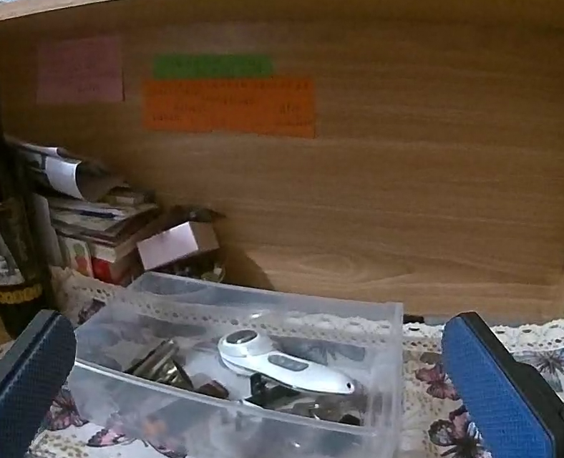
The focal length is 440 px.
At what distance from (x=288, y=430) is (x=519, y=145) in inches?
14.80

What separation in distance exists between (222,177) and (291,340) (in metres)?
0.207

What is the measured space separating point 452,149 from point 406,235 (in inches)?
4.42

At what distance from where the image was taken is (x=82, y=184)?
1.616 ft

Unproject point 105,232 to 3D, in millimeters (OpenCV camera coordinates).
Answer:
(-193, 6, 458)

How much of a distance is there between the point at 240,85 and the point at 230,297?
9.16 inches

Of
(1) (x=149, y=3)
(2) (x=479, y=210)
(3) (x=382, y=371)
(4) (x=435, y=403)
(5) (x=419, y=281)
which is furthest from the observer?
(5) (x=419, y=281)

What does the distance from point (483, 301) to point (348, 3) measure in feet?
1.251

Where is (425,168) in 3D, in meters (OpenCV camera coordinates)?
(0.159, -0.065, 0.466)

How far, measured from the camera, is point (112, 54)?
1.612 ft

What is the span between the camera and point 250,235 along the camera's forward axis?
1.770ft

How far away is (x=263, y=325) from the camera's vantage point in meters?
0.479

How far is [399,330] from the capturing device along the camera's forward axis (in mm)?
350

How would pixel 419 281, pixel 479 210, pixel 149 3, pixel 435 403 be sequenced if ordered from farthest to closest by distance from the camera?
1. pixel 419 281
2. pixel 479 210
3. pixel 435 403
4. pixel 149 3

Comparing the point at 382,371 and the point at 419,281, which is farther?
the point at 419,281

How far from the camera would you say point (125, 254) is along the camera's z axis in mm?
481

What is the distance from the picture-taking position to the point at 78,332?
330mm

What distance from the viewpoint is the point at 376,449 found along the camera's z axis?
0.252 metres

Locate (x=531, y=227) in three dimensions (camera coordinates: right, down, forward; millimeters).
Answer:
(292, 3, 458)

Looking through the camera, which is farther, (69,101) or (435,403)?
(69,101)

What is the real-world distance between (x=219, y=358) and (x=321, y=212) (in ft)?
0.661

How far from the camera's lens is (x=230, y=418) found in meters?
0.274

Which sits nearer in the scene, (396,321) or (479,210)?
(396,321)
